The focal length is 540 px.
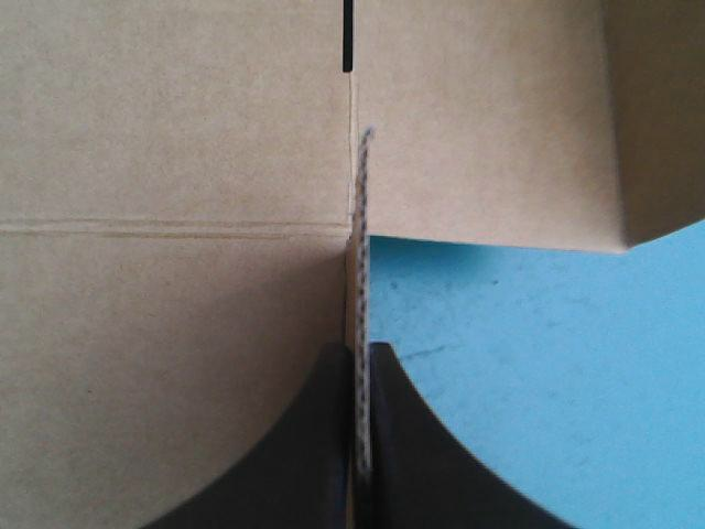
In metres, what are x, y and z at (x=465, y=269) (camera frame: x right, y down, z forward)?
(0.052, 0.014, 0.247)

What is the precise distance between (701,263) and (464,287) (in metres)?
0.13

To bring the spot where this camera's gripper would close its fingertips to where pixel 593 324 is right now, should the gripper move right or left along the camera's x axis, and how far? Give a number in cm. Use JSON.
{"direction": "right", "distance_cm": 11.3}

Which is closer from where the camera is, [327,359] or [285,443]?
[285,443]

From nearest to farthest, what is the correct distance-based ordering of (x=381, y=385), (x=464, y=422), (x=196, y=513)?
(x=196, y=513), (x=381, y=385), (x=464, y=422)

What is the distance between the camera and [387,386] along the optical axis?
0.10 m

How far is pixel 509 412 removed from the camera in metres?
0.24

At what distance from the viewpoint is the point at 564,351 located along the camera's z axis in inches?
9.97

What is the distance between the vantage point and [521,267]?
0.832 feet

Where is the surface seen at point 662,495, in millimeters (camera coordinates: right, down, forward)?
(146, 120, 257)

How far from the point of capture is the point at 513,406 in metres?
0.24

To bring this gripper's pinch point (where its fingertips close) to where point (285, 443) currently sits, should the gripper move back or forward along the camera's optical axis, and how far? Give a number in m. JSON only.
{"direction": "back", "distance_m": 0.043}

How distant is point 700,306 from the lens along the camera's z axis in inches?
10.85

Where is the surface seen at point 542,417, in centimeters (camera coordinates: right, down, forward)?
(8.6, 8.0, 24.6)

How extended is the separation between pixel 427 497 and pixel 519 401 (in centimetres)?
19.5

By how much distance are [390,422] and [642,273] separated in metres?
0.23

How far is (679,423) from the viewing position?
26.4cm

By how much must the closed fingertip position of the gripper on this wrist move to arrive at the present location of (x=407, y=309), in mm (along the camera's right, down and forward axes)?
(23, -2, 114)

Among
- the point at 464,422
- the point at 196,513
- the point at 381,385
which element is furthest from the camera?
the point at 464,422

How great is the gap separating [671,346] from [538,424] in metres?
0.08

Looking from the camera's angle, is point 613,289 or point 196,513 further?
point 613,289

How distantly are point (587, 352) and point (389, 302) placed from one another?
0.10 metres

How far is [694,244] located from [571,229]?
0.10 m

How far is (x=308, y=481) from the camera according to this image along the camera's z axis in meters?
0.07

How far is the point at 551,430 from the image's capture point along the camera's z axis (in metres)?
0.25

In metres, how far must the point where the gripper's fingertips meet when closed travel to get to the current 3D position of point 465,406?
0.13

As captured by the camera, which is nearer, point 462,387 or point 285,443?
point 285,443
